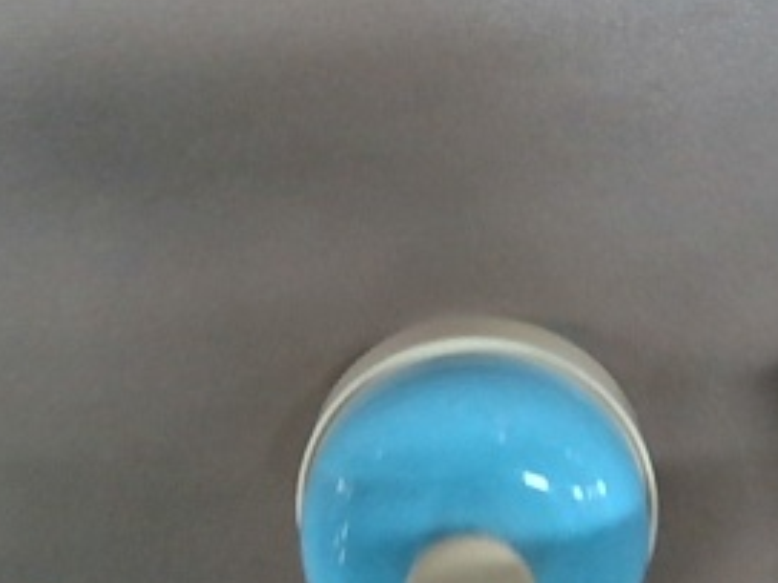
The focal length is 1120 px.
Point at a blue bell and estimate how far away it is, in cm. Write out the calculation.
Pixel: (475, 549)
Edges: (300, 512), (655, 512)
Span in the image = 655 - 300 = 355 px
Real span: about 5.7 cm
Distance = focal length * real span / span in the image = 1120 * 5.7 / 355 = 18.0 cm
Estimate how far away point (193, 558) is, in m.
0.210
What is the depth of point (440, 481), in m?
0.171
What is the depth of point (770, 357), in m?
0.201
